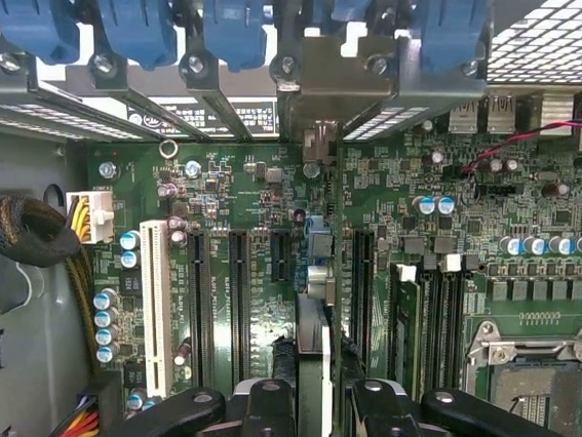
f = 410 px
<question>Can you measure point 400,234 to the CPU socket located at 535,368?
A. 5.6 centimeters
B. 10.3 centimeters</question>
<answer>B.</answer>
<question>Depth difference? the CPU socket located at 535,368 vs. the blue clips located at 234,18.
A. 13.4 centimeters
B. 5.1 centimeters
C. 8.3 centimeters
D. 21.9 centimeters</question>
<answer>A.</answer>
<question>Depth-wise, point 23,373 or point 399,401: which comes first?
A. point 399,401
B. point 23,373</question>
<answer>A.</answer>
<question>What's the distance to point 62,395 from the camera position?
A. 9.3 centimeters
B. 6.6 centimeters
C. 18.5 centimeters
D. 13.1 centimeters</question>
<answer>C.</answer>
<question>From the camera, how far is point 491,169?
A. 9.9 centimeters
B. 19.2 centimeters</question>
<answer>B.</answer>
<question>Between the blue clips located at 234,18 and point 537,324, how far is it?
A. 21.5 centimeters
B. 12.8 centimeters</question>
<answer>A.</answer>
